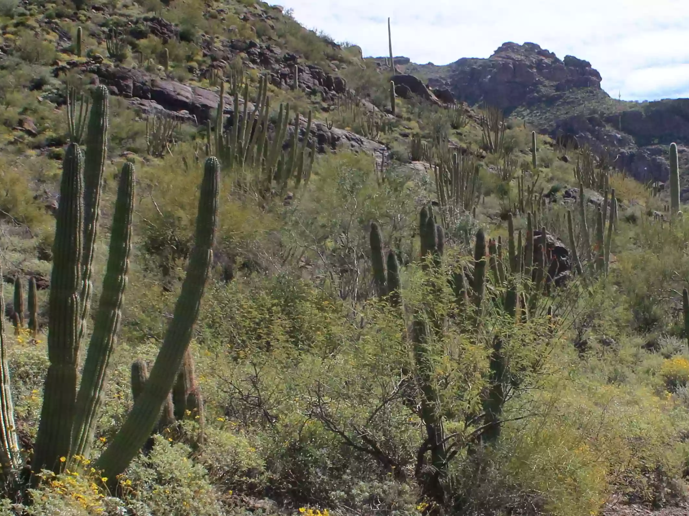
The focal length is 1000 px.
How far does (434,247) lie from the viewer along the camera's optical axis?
37.5ft

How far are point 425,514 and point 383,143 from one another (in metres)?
27.4

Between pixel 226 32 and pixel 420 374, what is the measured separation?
36.0 metres

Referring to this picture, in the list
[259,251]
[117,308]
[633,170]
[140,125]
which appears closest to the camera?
[117,308]

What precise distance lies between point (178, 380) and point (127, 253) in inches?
69.2

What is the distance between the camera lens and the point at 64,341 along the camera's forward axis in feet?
24.9

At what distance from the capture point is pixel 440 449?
9.27 m

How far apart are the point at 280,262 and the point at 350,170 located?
17.9 feet

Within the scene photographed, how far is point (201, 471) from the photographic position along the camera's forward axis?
8093 mm

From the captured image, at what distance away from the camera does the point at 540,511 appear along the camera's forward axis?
29.4 feet

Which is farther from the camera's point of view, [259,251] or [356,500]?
[259,251]

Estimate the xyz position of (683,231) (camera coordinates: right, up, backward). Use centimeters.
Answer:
(893, 70, -2551)

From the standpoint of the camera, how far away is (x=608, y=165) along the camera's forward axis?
3961cm

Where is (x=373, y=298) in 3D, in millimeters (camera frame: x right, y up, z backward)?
(309, -416, -10344)

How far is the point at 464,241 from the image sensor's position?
21.3m

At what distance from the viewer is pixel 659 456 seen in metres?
11.0

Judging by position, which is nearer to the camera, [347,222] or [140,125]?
[347,222]

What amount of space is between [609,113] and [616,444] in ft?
208

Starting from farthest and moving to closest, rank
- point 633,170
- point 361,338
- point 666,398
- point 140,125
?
1. point 633,170
2. point 140,125
3. point 666,398
4. point 361,338

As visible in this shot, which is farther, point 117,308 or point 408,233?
point 408,233

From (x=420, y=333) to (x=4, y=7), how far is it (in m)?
31.7

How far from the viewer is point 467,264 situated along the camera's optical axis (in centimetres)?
1033

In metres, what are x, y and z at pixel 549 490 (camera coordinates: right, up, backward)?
(1.84, -2.10, -8.88)
